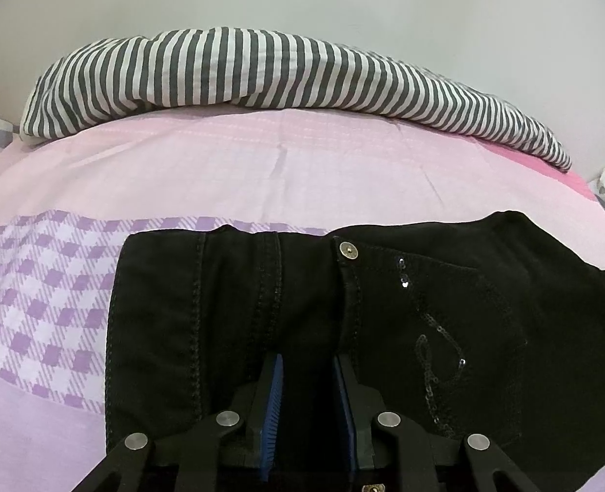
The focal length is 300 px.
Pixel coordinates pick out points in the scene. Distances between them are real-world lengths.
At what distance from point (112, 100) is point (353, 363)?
1.193 ft

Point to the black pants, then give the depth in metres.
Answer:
(399,324), 0.136 metres

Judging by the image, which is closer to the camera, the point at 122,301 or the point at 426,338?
the point at 122,301

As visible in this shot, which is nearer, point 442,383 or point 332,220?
point 442,383

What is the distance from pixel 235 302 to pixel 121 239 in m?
0.115

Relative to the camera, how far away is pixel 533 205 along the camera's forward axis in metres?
0.314

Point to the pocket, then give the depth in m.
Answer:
[438, 344], 0.134 m

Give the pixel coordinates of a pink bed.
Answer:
(253, 173)

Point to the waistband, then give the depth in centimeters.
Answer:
(346, 249), 14.5 centimeters

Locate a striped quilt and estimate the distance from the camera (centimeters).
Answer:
[277, 85], 31.3 centimeters

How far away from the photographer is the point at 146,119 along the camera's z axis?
29.6 centimetres

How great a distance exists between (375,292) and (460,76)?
1.861 feet

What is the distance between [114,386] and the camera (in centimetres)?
8.8

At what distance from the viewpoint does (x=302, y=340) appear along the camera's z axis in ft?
0.404

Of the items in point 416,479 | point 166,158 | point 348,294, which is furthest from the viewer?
point 166,158

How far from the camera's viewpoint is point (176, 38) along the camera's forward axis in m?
0.273

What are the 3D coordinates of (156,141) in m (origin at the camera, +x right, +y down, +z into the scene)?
(-0.148, -0.111, 0.269)

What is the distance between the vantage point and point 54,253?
0.522 feet

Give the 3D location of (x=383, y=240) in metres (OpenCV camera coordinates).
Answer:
(0.047, -0.004, 0.169)

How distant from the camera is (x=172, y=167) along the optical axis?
0.240m

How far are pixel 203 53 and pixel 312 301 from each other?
0.305 metres

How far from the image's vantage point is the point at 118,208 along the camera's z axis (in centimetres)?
19.8
